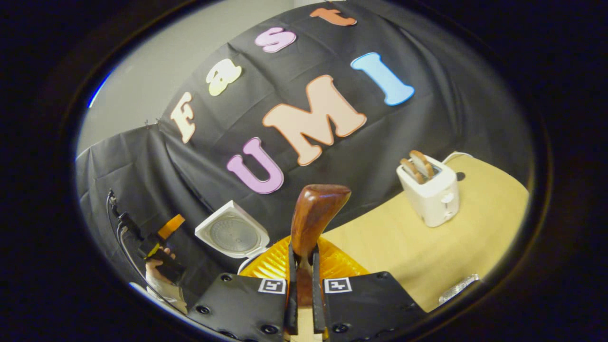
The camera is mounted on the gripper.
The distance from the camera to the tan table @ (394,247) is 36.3 cm.
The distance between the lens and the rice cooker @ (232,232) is 44.4 cm.
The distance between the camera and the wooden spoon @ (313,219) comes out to 8.6 cm.
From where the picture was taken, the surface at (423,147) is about 53.2 cm away.
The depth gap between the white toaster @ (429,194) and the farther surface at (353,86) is 23.9 cm.
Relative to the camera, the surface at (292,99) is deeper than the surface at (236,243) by 11.7 cm.
